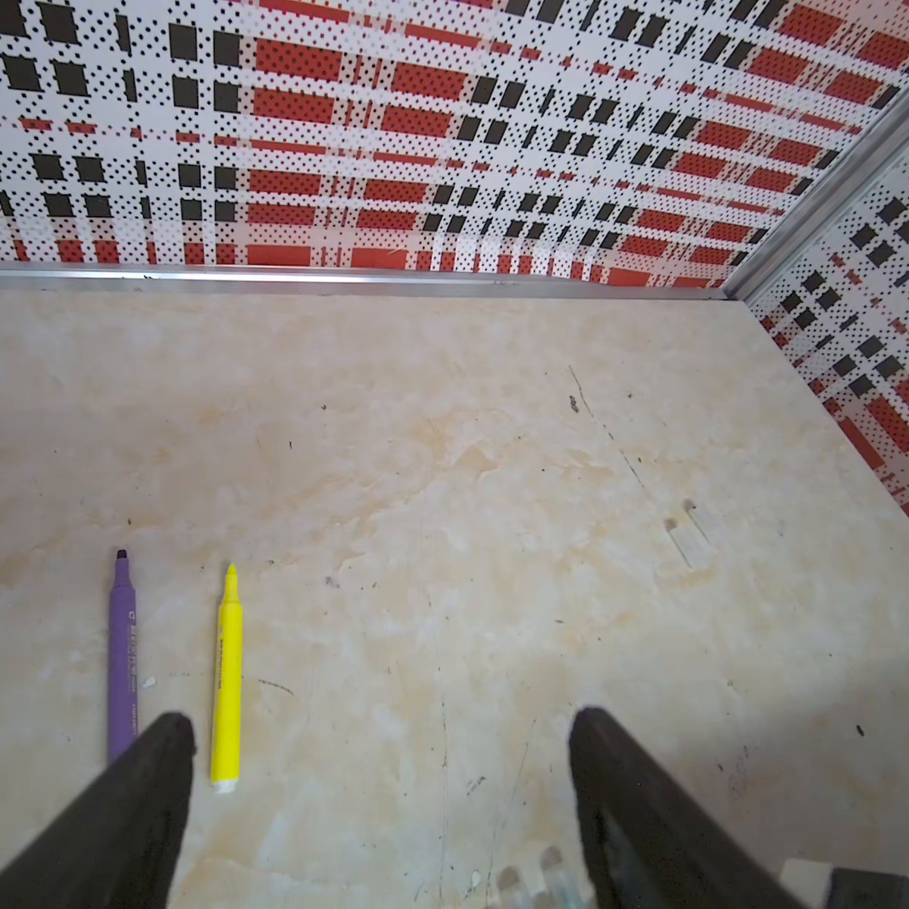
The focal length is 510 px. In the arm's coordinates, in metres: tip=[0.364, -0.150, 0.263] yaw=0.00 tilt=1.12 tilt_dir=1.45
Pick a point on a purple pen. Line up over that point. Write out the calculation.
Purple pen: pixel (122, 595)
Where the gripper would land: (273, 813)
Offset right in the image ~ -0.106 m
Offset up in the image ~ 0.103 m
Image right, in the arm's axes = (cos(yaw), sin(yaw)) = (cos(0.00), sin(0.00)) = (1.000, 0.000)
Image up, in the arm's axes = (-sin(yaw), cos(yaw)) = (0.000, 1.000)
Move = offset right * image right + offset up * image up = -0.106 * (1.000, 0.000) + 0.103 * (0.000, 1.000) = (-0.106, 0.103) m
Target = tip + move = (0.364, -0.150) + (-0.106, 0.103) = (0.258, -0.047) m
Distance to move = sqrt((-0.106)**2 + 0.103**2) = 0.148 m
Lined up before the move (within 0.02 m)? 0.148 >= 0.02, so no
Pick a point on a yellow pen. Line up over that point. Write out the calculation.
Yellow pen: pixel (228, 641)
Where the gripper would land: (273, 813)
Offset right in the image ~ -0.038 m
Offset up in the image ~ 0.082 m
Image right, in the arm's axes = (cos(yaw), sin(yaw)) = (cos(0.00), sin(0.00)) = (1.000, 0.000)
Image up, in the arm's axes = (-sin(yaw), cos(yaw)) = (0.000, 1.000)
Move = offset right * image right + offset up * image up = -0.038 * (1.000, 0.000) + 0.082 * (0.000, 1.000) = (-0.038, 0.082) m
Target = tip + move = (0.364, -0.150) + (-0.038, 0.082) = (0.326, -0.068) m
Distance to move = sqrt((-0.038)**2 + 0.082**2) = 0.090 m
Lined up before the move (within 0.02 m)? 0.090 >= 0.02, so no
